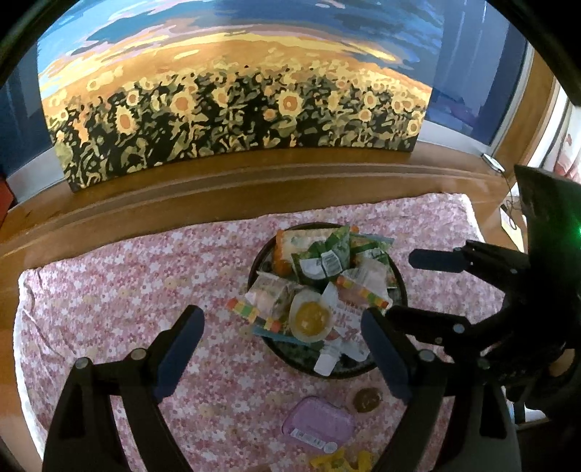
(1) Between the big sunflower painting @ (235,109) and the jelly cup @ (311,319), what's the distance? Answer in a sentence.
Solution: A string stretched from the big sunflower painting @ (235,109) to the jelly cup @ (311,319) would measure 214 mm.
(2) Tell me the distance from the camera to the green packet @ (323,259). Answer in a sentence.
Solution: The camera sees the green packet @ (323,259) at a depth of 191 mm.
(3) What depth would a depth sensor at the camera report for the big sunflower painting @ (235,109)? Answer in a sentence.
Solution: The z-distance from the camera to the big sunflower painting @ (235,109) is 192 mm.
(4) Of the jelly cup @ (311,319) and the surface at (407,153), which one is farther from the camera? Answer in a sentence.
Solution: In this photo, of the surface at (407,153) and the jelly cup @ (311,319), the more distant one is the surface at (407,153).
(5) How far back from the lens is the purple lidded cup @ (319,420)? Answer in a sentence.
Solution: The purple lidded cup @ (319,420) lies at roughly 143 mm from the camera.
(6) I'd like the distance from the camera to the dark round bowl @ (400,291). Answer in a sentence.
Solution: The dark round bowl @ (400,291) is at a depth of 229 mm.
